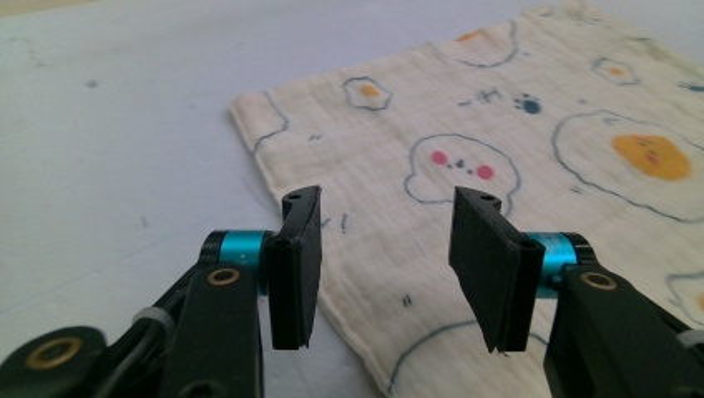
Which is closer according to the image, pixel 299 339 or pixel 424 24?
pixel 299 339

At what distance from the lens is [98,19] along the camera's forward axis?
0.233m

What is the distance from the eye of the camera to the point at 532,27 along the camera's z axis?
10.48 inches

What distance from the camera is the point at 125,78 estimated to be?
0.199m

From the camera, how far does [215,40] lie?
0.743ft

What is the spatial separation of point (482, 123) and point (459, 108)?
16 millimetres

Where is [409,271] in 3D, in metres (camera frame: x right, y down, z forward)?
(0.022, 0.028, 0.141)

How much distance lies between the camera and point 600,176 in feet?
0.588

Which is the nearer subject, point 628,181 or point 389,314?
point 389,314

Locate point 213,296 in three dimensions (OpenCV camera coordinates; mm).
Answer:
(-24, 17, 62)

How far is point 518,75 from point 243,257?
0.218 m

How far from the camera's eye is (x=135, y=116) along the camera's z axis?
0.594 ft

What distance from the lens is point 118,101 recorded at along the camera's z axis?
0.187m

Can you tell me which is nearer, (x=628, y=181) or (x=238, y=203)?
(x=238, y=203)

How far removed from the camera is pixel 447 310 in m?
0.133

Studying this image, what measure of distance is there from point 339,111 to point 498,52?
127mm

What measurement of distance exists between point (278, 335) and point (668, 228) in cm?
18.2

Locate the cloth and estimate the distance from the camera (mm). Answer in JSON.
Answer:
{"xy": [498, 125], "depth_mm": 197}
